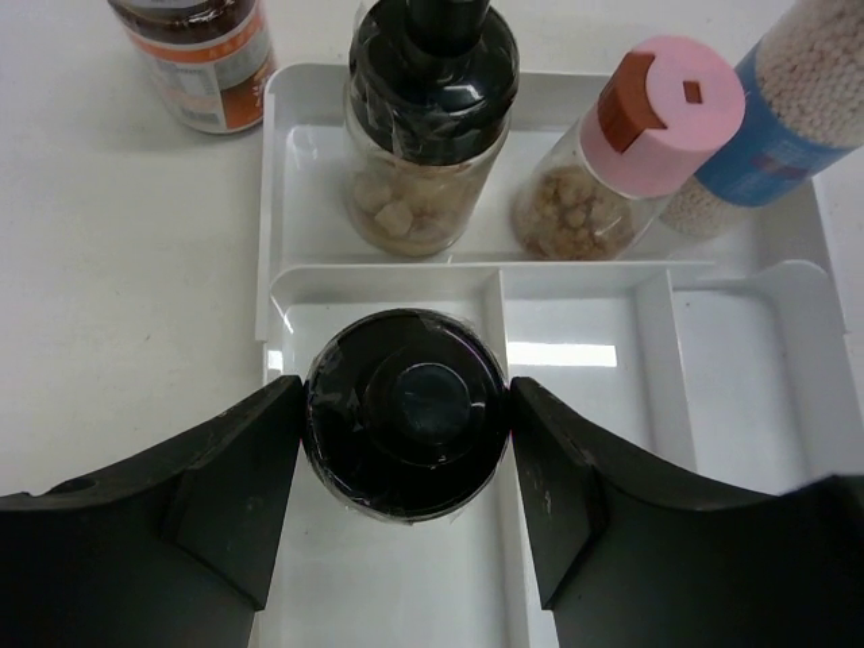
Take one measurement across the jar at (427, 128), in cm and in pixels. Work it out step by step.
Actual span ~ 5.9 cm
Endpoints: (346, 128), (508, 128)
Span in the image = 508 - 346 = 162 px
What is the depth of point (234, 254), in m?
0.263
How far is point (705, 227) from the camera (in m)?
0.276
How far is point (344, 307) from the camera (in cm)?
25.8
